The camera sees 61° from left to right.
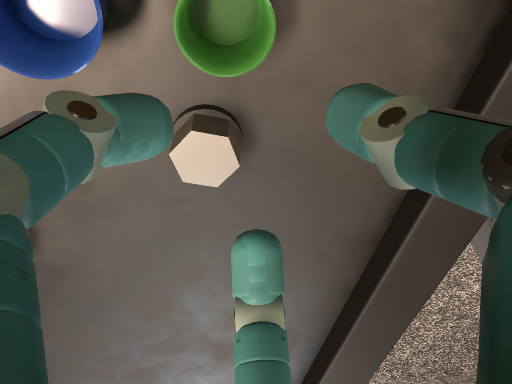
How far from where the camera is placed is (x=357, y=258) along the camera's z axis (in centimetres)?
43.7

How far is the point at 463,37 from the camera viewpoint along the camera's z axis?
0.998ft

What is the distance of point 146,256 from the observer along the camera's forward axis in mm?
424

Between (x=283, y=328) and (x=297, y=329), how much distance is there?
0.383m

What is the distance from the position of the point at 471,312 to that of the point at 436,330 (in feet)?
0.551

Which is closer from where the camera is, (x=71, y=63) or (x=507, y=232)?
(x=507, y=232)

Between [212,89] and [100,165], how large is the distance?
222 mm

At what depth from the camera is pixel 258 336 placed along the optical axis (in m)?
0.138

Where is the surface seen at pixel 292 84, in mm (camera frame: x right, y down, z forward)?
(27, -79, 321)

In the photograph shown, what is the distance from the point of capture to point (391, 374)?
6.919 ft

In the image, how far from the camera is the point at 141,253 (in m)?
0.421

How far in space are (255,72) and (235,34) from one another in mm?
31

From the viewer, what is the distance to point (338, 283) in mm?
459

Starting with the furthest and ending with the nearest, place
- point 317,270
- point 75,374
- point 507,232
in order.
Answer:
1. point 75,374
2. point 317,270
3. point 507,232

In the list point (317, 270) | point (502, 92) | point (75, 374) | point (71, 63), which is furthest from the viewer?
point (75, 374)

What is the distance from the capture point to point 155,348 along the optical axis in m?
0.519

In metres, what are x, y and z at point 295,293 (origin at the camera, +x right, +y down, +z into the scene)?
(0.042, 0.108, 0.467)

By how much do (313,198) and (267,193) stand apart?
1.64 inches

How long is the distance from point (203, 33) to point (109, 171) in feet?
0.465

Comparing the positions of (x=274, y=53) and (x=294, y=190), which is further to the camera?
(x=294, y=190)

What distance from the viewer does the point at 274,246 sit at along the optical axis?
0.490ft

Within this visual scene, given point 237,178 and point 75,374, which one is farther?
point 75,374

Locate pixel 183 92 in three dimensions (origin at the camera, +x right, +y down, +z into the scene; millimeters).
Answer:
(-53, -73, 321)
